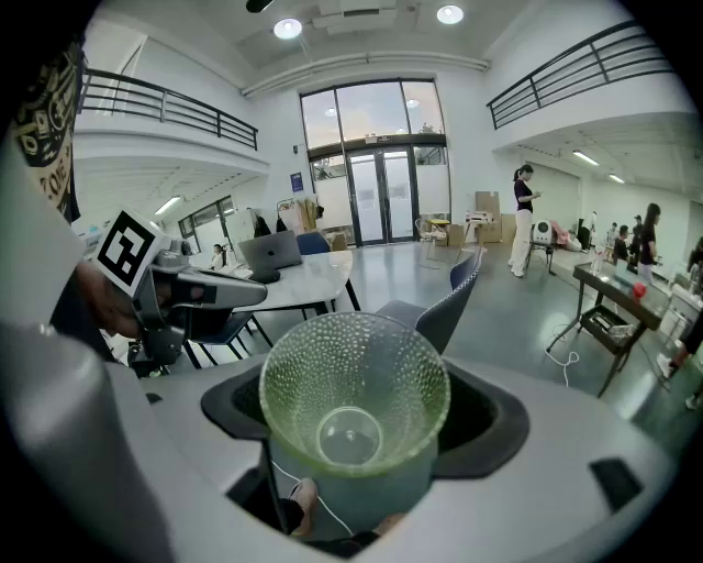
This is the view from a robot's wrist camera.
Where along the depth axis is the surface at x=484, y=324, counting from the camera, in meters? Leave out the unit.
1.25
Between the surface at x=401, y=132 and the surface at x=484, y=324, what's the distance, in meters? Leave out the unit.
4.52
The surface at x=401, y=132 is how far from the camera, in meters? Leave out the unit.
3.29
